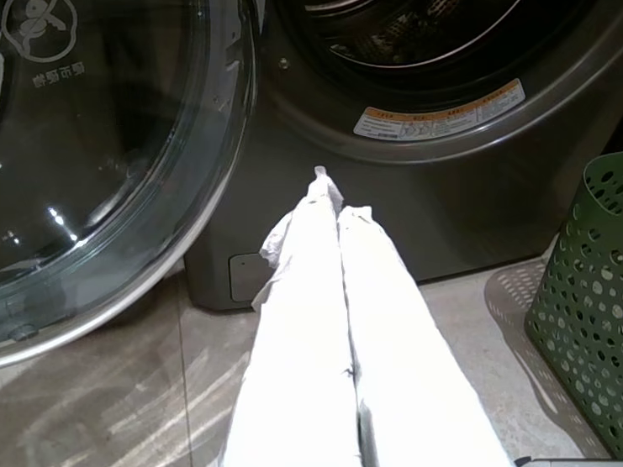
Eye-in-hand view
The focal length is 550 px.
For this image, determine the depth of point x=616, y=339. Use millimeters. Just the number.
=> 695
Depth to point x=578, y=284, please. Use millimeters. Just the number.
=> 741
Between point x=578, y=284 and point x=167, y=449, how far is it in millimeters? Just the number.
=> 601
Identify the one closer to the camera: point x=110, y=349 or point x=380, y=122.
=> point x=380, y=122
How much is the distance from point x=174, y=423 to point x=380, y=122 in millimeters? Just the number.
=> 506
